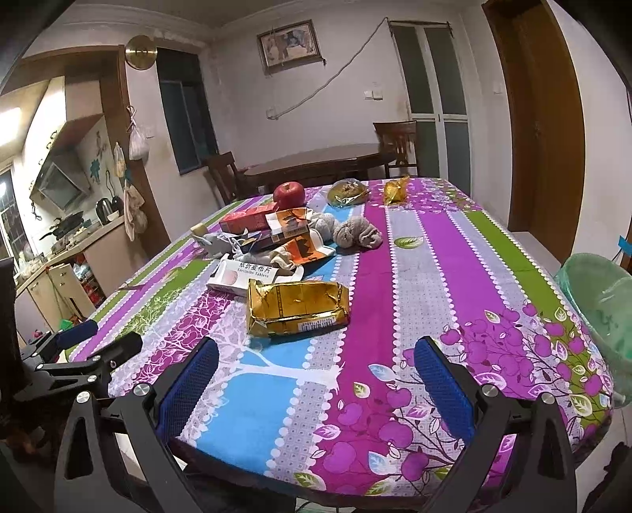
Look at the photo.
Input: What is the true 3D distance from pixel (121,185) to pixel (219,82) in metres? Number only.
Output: 1.66
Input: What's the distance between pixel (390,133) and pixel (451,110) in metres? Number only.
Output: 0.78
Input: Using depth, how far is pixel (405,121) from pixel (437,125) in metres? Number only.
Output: 0.42
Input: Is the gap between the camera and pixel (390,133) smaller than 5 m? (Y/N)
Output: Y
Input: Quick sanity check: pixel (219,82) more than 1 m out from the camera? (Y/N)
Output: Y
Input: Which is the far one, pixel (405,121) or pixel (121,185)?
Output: pixel (405,121)
